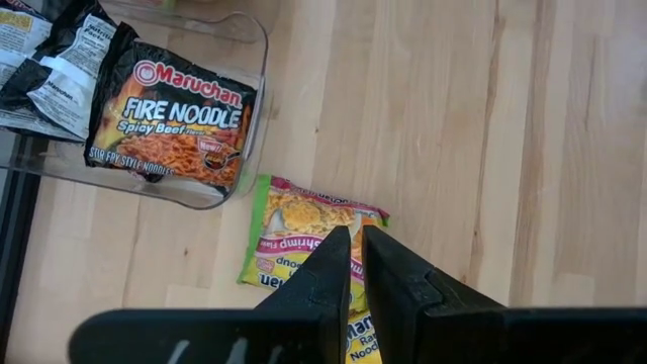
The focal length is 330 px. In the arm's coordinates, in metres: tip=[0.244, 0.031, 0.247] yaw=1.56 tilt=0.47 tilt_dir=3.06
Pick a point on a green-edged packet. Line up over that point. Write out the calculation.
Green-edged packet: at (304, 232)
Going straight down, the gripper lands at: (328, 230)
Offset right in the picture ≈ -0.026 m
Offset up in the picture ≈ -0.001 m
Picture right, in the arm's axes = (cos(yaw), sin(yaw)) = (cos(1.56), sin(1.56)) = (0.011, 1.000)
Picture up, in the arm's axes = (-sin(yaw), cos(yaw)) = (-1.000, 0.011)
Move = offset right × picture right + offset up × picture up = -0.026 × (0.011, 1.000) + (-0.001) × (-1.000, 0.011) = (0.001, -0.026) m
Target = tip + move = (0.244, 0.031) + (0.001, -0.026) = (0.245, 0.005) m
Length of the move = √(0.001² + (-0.026)²) = 0.026 m
Lined up before moving (within 0.02 m)? 0.026 ≥ 0.02, so no
